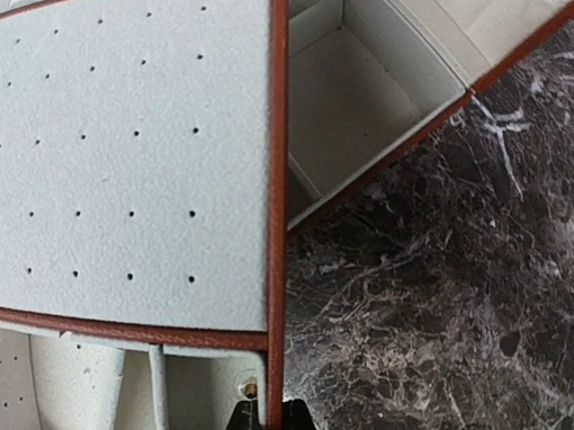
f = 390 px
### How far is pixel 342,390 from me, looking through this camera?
~21.7 centimetres

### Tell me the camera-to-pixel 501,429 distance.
~20.9 centimetres

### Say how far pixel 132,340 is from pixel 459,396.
~21.7 centimetres

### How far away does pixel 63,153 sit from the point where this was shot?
~8.1 centimetres

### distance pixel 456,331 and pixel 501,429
~8.8 centimetres

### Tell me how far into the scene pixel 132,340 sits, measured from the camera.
~7.9 centimetres

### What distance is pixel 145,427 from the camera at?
~9.4 centimetres

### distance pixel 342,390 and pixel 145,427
~15.1 centimetres

